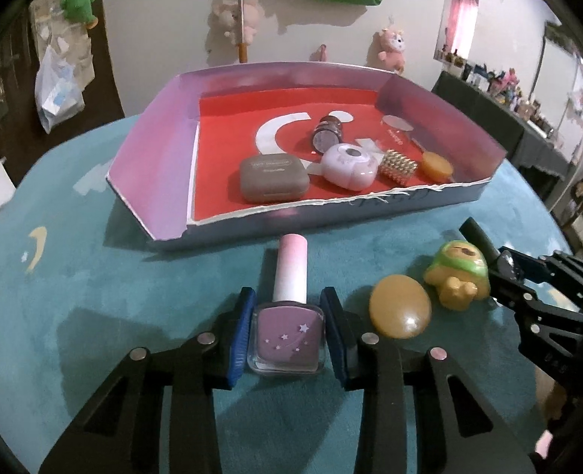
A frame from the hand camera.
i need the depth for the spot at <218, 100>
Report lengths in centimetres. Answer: 24.3 cm.
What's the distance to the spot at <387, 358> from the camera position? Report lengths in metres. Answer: 0.066 m.
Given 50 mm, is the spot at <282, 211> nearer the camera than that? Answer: No.
